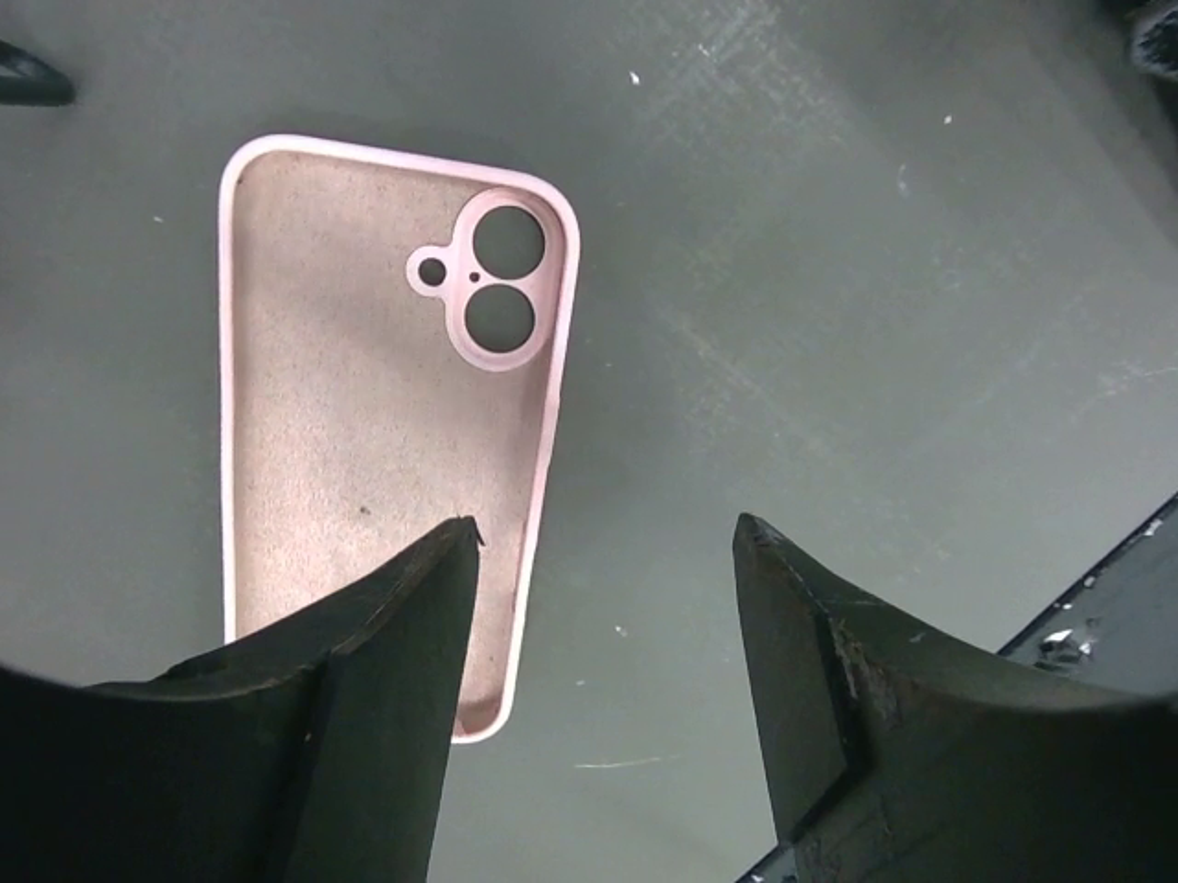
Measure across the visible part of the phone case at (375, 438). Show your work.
Real size ≈ 7.9 cm
Opposite edges: (221, 417), (549, 462)
Size in pixels = √((549 − 221)² + (462 − 417)²) = 331 px
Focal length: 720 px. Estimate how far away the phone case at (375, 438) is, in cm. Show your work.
Depth = focal length × real size / size in pixels = 720 × 7.9 / 331 = 17.2 cm
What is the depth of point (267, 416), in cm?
17.3
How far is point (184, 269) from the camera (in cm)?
16.0
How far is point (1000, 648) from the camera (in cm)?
22.2
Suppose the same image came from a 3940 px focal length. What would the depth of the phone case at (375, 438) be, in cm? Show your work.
Depth = focal length × real size / size in pixels = 3940 × 7.9 / 331 = 94.0 cm
